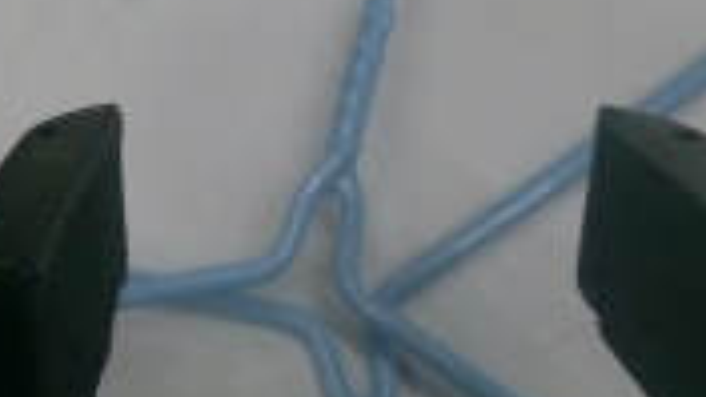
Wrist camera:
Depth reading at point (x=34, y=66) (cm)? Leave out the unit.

16.6

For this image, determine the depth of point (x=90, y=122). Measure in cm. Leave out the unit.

9.3

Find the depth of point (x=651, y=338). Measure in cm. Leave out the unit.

9.3

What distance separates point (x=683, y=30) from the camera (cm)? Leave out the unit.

16.9

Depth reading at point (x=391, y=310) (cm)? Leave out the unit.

15.4

